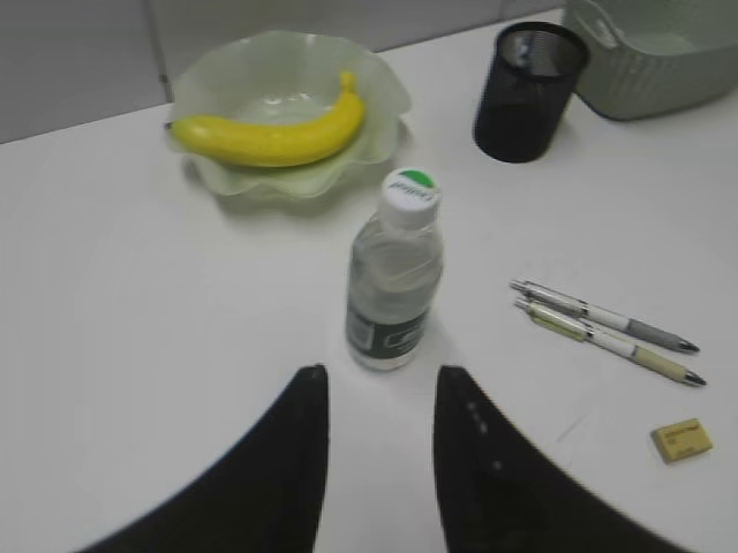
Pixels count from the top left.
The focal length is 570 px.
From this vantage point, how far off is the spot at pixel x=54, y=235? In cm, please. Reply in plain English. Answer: The spot at pixel x=54, y=235 has a depth from the camera of 48.0 cm.
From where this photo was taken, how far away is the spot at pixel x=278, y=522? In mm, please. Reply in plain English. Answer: Seen from the camera, the spot at pixel x=278, y=522 lies at a depth of 67 mm.
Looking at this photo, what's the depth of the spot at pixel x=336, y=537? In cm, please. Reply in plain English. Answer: Along the camera's viewing axis, the spot at pixel x=336, y=537 is 35.2 cm out.
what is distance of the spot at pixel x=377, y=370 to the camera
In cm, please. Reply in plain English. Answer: Along the camera's viewing axis, the spot at pixel x=377, y=370 is 41.7 cm out.
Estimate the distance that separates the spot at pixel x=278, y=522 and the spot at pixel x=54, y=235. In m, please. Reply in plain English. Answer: The distance of the spot at pixel x=278, y=522 from the spot at pixel x=54, y=235 is about 0.486 m.
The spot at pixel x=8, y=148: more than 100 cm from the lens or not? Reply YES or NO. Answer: NO.
